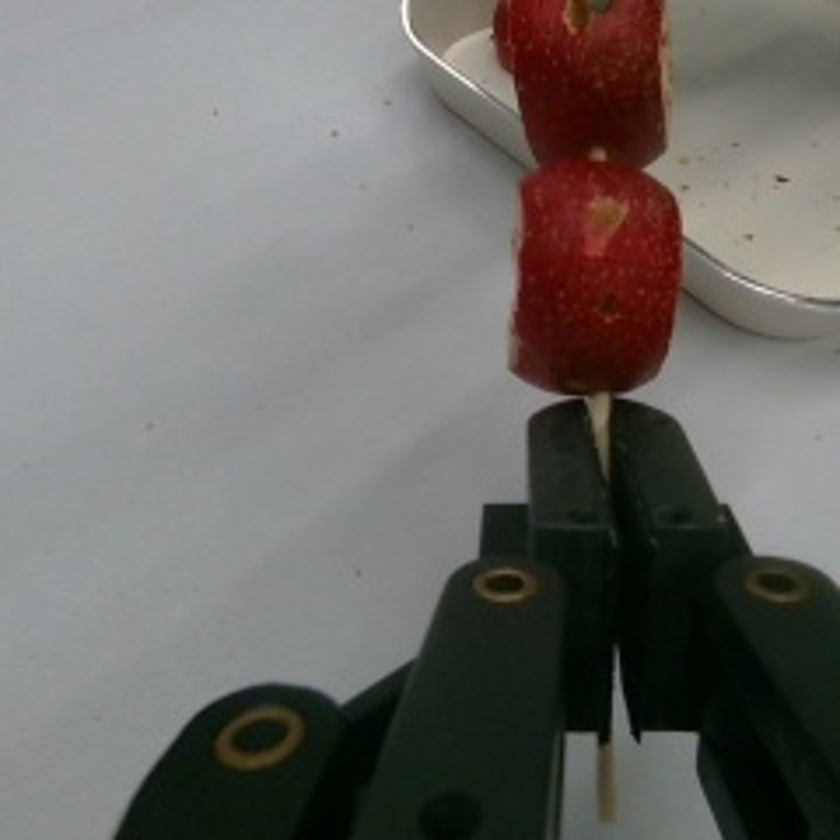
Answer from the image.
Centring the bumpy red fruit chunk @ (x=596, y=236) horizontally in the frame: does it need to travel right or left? left
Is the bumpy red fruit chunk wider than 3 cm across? nope
